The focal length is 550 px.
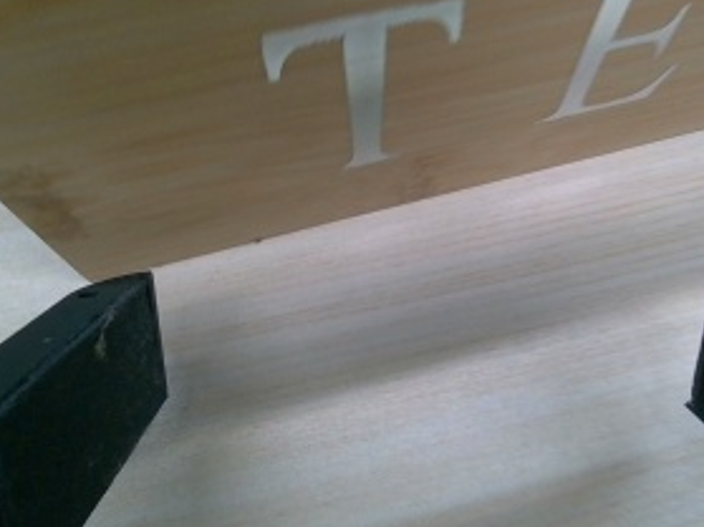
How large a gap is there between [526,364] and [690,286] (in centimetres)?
4.2

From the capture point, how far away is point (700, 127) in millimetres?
133

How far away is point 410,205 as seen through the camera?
0.13 meters

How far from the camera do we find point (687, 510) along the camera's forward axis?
9.6 centimetres

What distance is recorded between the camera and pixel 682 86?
11.6 centimetres

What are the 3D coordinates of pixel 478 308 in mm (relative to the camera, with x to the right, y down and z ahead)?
(27, 10, 117)

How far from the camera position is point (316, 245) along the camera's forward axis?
0.414 ft

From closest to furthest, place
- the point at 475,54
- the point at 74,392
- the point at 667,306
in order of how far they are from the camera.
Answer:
the point at 74,392 → the point at 475,54 → the point at 667,306

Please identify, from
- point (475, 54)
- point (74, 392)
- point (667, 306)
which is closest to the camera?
point (74, 392)

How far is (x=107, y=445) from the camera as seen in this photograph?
0.246ft

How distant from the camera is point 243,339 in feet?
0.38

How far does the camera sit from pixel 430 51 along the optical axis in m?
0.09

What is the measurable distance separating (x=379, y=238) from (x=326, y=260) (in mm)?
13

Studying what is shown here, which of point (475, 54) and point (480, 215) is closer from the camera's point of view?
point (475, 54)

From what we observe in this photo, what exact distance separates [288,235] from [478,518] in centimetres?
7.1

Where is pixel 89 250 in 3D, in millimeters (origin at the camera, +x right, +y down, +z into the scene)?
(-53, -3, 114)

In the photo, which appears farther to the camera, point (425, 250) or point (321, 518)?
point (425, 250)

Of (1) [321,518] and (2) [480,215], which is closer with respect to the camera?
(1) [321,518]

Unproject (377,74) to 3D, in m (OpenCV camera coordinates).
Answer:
(0.004, -0.031, 0.091)

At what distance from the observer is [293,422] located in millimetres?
108

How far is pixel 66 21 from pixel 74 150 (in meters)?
0.02
